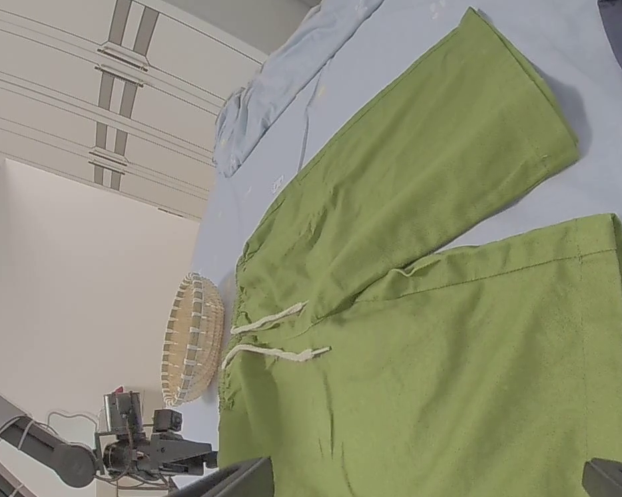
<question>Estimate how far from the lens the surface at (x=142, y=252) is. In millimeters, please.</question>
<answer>3059</answer>
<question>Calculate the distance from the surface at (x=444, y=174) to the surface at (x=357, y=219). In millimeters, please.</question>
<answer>134</answer>
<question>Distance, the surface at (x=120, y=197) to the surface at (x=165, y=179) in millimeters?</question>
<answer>676</answer>
